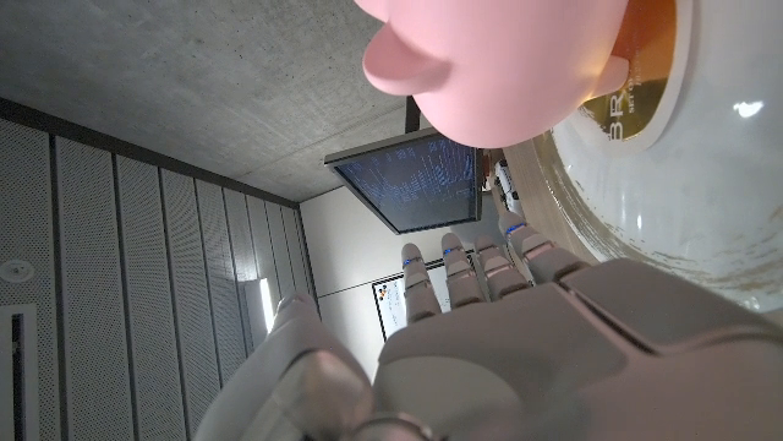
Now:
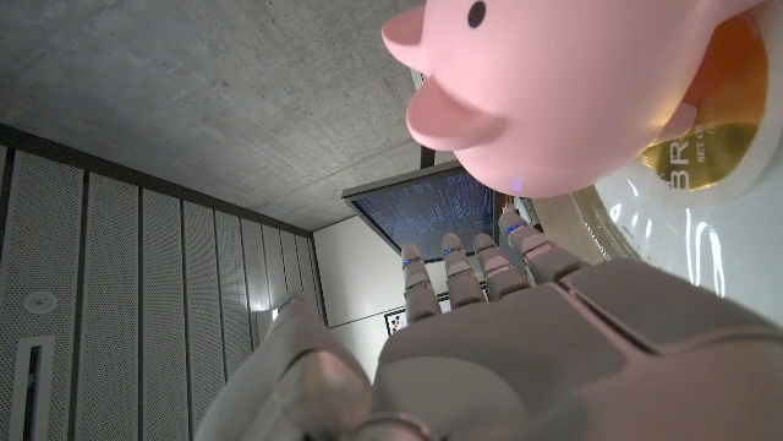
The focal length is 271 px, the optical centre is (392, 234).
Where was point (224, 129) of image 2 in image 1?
[200, 91]
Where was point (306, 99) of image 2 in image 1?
[287, 61]
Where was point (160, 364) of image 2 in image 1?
[149, 331]
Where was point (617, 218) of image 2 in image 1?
[571, 173]
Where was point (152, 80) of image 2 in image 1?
[116, 33]
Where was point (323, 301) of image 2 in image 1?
[311, 272]
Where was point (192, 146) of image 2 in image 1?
[167, 109]
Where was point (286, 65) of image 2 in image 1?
[264, 21]
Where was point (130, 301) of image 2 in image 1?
[112, 271]
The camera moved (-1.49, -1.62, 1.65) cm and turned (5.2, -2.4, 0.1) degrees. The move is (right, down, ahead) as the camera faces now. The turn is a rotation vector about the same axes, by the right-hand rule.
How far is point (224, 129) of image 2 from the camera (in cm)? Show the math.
Match in image 1: (200, 91)
Lens distortion: small, but non-square pixels can throw off triangulation
Estimated depth ~ 130.6 cm
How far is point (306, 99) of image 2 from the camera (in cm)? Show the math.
Match in image 1: (287, 61)
Lens distortion: small, but non-square pixels can throw off triangulation
Estimated depth ~ 125.4 cm
